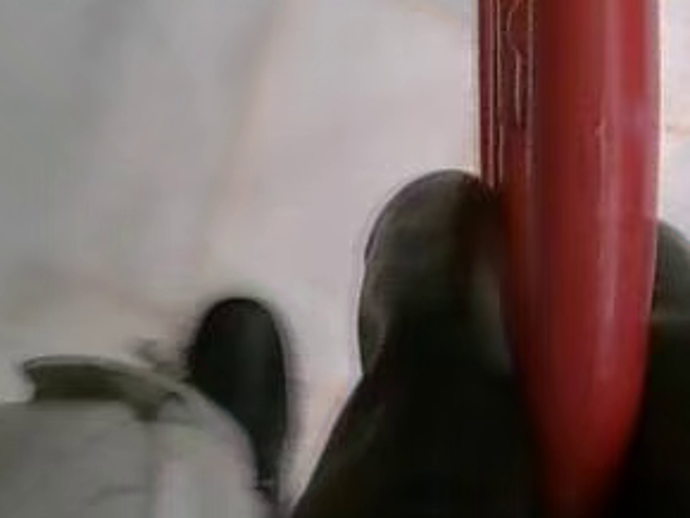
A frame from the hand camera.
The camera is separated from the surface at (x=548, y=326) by 6 cm.
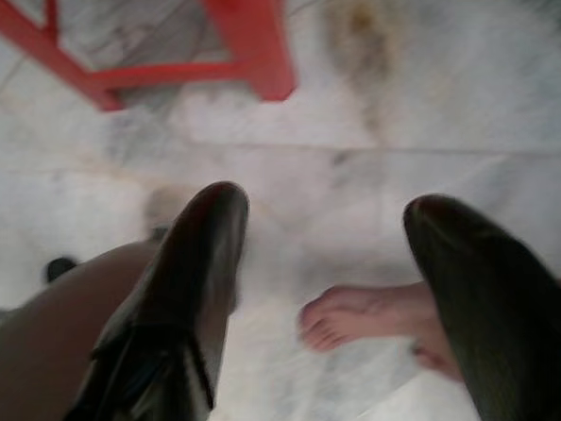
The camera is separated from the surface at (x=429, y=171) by 62 cm.
